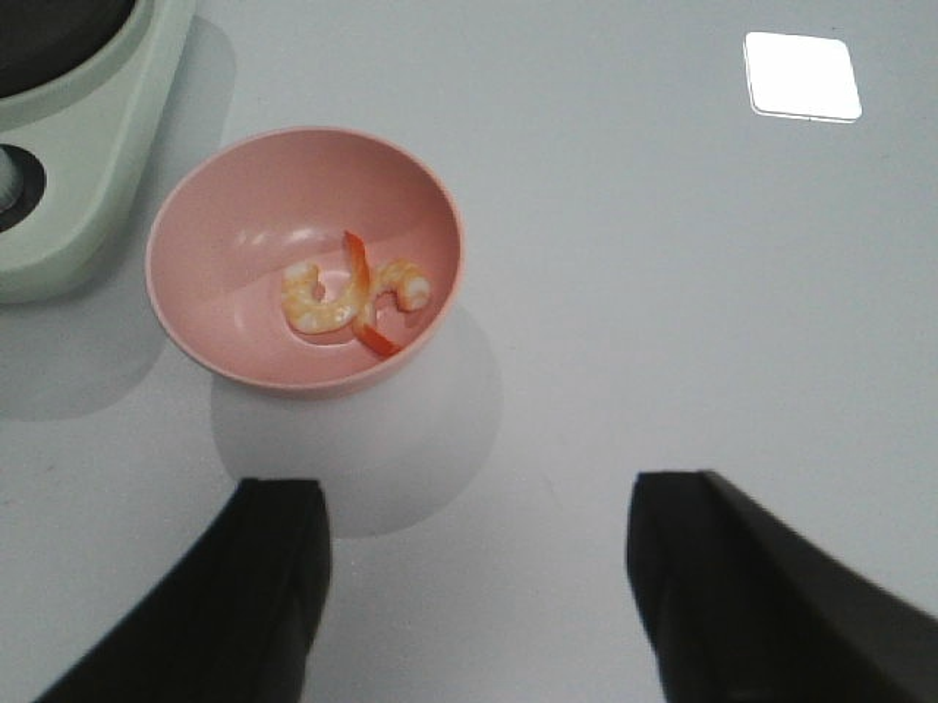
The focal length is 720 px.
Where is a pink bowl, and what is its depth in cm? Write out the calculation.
Pixel: (274, 201)
Opposite edges: (261, 386), (347, 131)
Size in the image = √((347 - 261)² + (386 - 131)²) = 269 px
Actual size ≈ 12.5 cm
Depth = focal length × actual size / size in the image = 720 × 12.5 / 269 = 33.5 cm
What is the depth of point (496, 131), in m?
0.43
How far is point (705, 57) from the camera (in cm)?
46.6
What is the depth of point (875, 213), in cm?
41.5
